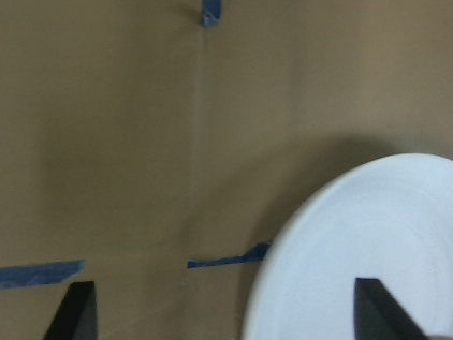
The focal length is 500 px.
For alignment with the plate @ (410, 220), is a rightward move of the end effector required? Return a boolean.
true
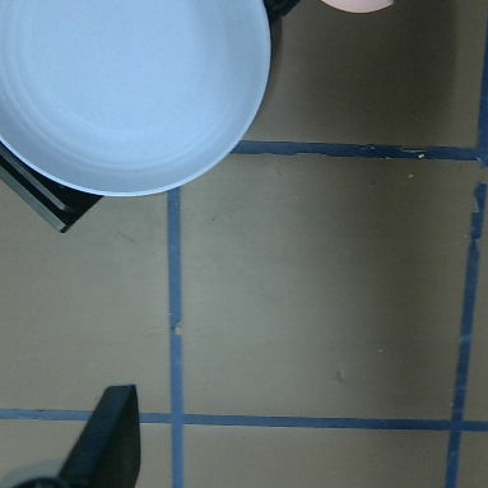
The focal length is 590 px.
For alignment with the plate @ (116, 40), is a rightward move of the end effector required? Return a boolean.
false
